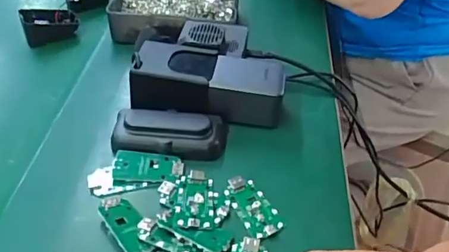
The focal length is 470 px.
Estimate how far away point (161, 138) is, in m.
0.452
